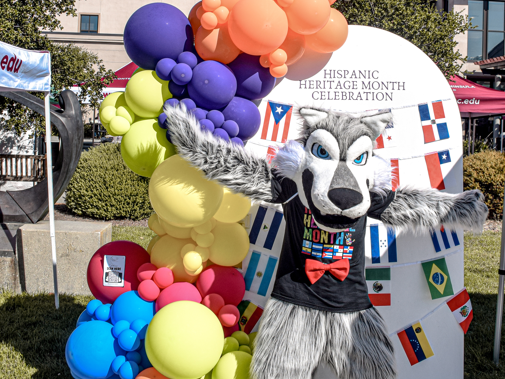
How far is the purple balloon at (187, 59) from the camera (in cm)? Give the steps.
Endpoints: (178, 55), (197, 63)
Physical size ≈ 11.6 cm
Size in pixels = sqrt((197 - 178)^2 + (63 - 55)^2) = 21 px
Focal length ≈ 520 px
Depth = focal length * physical size / size in pixels = 520 * 11.6 / 21 = 287.2 cm
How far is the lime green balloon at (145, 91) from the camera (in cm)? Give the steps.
Endpoints: (160, 78), (134, 113)
Physical size ≈ 24.4 cm
Size in pixels = sqrt((160 - 134)^2 + (113 - 78)^2) = 44 px
Depth = focal length * physical size / size in pixels = 520 * 24.4 / 44 = 288.4 cm
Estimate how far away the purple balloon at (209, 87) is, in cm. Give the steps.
Endpoints: (187, 84), (236, 84)
Physical size ≈ 27.1 cm
Size in pixels = 236 - 187 = 49 px
Depth = focal length * physical size / size in pixels = 520 * 27.1 / 49 = 287.6 cm
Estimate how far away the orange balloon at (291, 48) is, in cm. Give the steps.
Endpoints: (301, 34), (286, 65)
Physical size ≈ 20.1 cm
Size in pixels = sqrt((301 - 286)^2 + (65 - 34)^2) = 34 px
Depth = focal length * physical size / size in pixels = 520 * 20.1 / 34 = 307.4 cm
